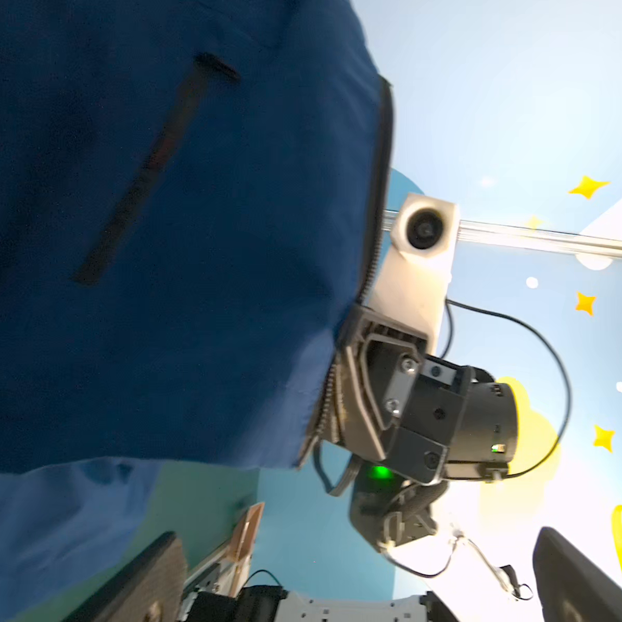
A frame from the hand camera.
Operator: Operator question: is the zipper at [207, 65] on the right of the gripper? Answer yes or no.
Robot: no
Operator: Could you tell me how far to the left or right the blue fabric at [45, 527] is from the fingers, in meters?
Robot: My estimate is 0.204m to the left.
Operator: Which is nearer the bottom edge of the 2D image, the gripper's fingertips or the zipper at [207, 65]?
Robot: The gripper's fingertips are closer to the bottom edge than the zipper at [207, 65].
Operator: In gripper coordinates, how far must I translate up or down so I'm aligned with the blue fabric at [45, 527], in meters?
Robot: Move 0.118m down.
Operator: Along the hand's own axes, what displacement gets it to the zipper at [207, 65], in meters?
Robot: The gripper should go 0.052m to the left, 0.113m up and 0.093m forward.
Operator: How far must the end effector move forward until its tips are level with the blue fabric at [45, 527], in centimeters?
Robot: Something like 9.4cm.
